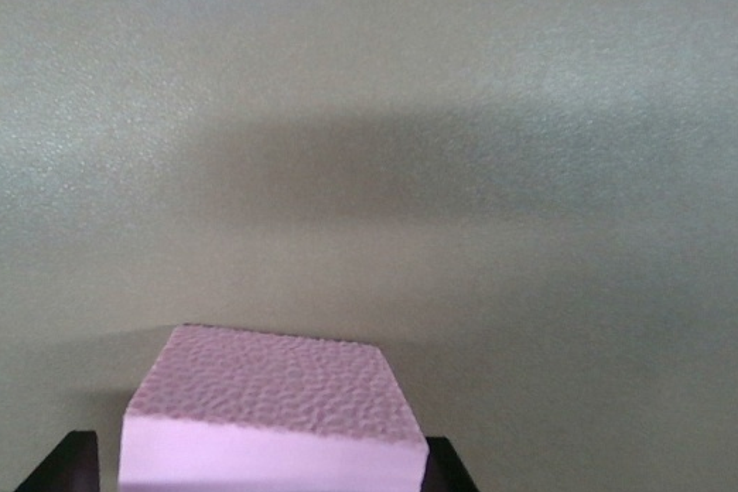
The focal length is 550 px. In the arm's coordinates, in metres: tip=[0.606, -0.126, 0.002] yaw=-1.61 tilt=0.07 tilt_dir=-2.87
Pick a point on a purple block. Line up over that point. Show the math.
Purple block: at (276, 450)
Going straight down, the gripper lands at: (260, 451)
Gap right in the picture ≈ 0.006 m
Gap up in the picture ≈ 0.033 m
Picture right, in the arm's axes = (cos(yaw), sin(yaw)) = (cos(-1.61), sin(-1.61)) = (-0.039, -0.999)
Picture up, in the arm's axes = (-sin(yaw), cos(yaw)) = (0.999, -0.039)
Move = gap right × picture right + gap up × picture up = 0.006 × (-0.039, -0.999) + 0.033 × (0.999, -0.039) = (0.033, -0.007) m
Goal = tip + move = (0.606, -0.126) + (0.033, -0.007) = (0.639, -0.133) m
Distance to move = √(0.033² + (-0.007)²) = 0.034 m
Lined up already (within 0.02 m)? 0.034 ≥ 0.02, so no
